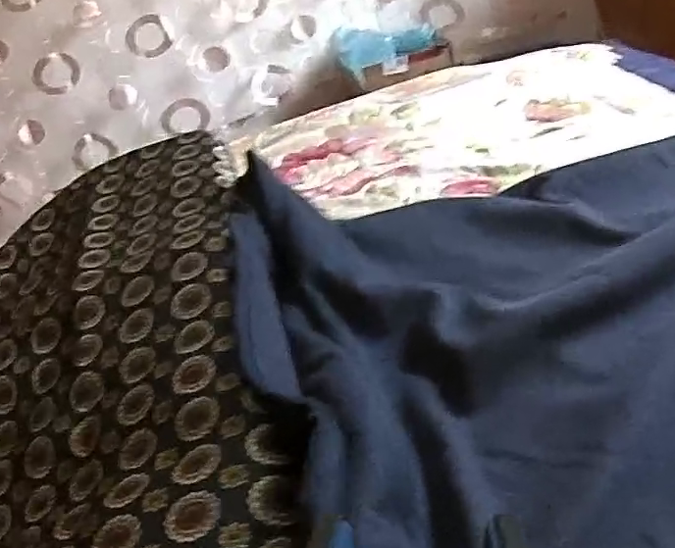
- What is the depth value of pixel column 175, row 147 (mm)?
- about 335 millimetres
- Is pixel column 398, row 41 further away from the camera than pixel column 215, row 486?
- yes
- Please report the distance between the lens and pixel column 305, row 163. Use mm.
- about 1146 millimetres
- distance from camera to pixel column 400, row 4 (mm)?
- about 1869 millimetres
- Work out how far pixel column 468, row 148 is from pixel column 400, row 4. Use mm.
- about 1086 millimetres
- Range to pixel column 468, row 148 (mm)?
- about 1024 millimetres
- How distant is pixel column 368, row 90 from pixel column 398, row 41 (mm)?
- about 227 millimetres
